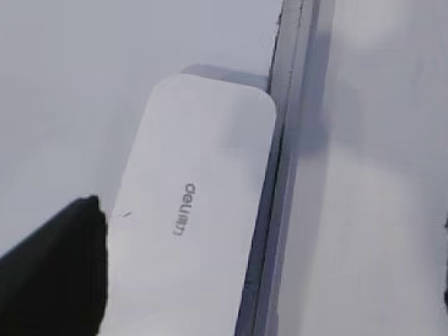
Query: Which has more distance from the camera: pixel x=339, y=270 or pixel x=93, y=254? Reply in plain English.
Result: Between pixel x=339, y=270 and pixel x=93, y=254, the one that lies farther from the camera is pixel x=339, y=270.
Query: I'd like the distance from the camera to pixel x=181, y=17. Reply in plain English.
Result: The camera sees pixel x=181, y=17 at a depth of 338 mm.
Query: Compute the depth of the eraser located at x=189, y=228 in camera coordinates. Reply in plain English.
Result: Measured from the camera, the eraser located at x=189, y=228 is 265 mm away.
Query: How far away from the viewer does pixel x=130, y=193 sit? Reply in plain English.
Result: The camera sees pixel x=130, y=193 at a depth of 270 mm.
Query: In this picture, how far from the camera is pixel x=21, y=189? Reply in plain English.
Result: In camera coordinates, pixel x=21, y=189 has a depth of 312 mm.
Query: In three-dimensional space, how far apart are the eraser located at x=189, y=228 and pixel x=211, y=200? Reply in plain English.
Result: Taking depth into account, the eraser located at x=189, y=228 and pixel x=211, y=200 are 15 mm apart.
